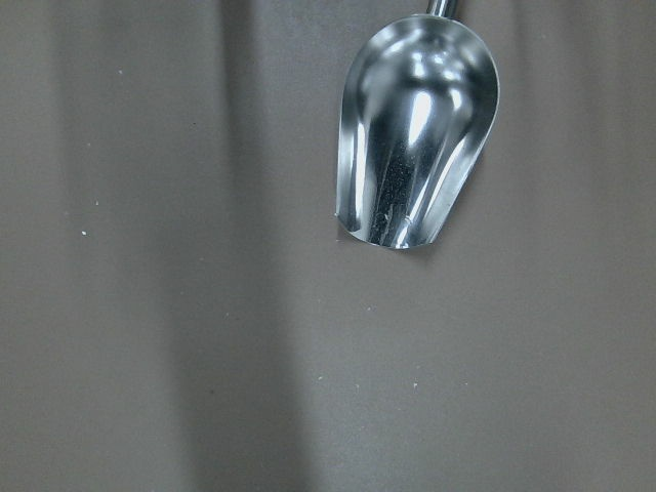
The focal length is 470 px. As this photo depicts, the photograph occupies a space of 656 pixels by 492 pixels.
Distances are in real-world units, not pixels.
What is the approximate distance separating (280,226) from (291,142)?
59 mm

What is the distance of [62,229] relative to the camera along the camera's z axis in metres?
0.342

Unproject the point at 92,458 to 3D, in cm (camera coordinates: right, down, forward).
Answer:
(-17.3, 15.7, 34.5)

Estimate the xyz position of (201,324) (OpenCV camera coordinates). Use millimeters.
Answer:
(-92, 58, 341)

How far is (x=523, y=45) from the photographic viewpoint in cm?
32.9

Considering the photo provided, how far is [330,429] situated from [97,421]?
0.169 m

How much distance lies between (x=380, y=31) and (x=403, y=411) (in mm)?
258

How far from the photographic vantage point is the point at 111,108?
0.339 metres

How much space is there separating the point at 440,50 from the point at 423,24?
0.063 ft

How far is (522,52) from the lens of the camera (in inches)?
12.96

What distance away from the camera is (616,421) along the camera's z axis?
13.11 inches

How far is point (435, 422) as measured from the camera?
1.106ft

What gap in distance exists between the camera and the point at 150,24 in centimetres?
33.7

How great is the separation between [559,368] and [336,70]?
26.2cm

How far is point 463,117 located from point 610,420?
236 millimetres

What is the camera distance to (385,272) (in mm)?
336

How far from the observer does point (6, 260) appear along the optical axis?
34.4 centimetres

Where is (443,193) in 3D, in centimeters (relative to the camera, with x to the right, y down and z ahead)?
(7.5, -3.4, 31.3)
